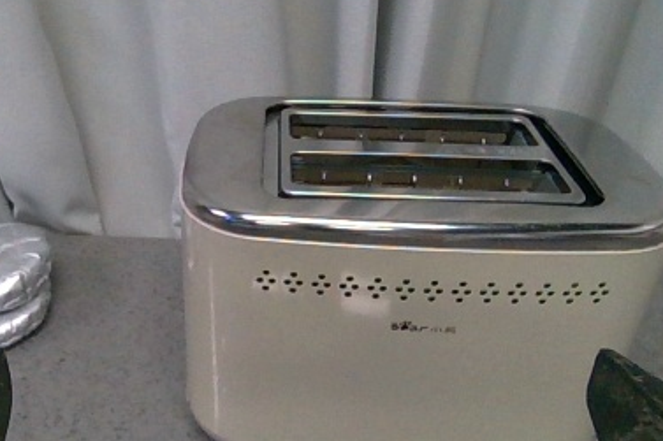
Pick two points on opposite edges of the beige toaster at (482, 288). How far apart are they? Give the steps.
Real span ≈ 23.1 cm
Edge pixels: (185, 278), (649, 294)
Span in pixels = √((649 - 185)² + (294 - 278)²) = 464 px
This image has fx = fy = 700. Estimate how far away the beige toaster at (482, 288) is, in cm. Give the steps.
Distance = focal length × real span / span in pixels = 700 × 23.1 / 464 = 34.8 cm
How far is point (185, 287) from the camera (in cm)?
38.1
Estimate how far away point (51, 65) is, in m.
0.57
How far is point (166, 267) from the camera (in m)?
0.60
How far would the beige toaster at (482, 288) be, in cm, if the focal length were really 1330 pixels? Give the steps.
Distance = focal length × real span / span in pixels = 1330 × 23.1 / 464 = 66.2 cm
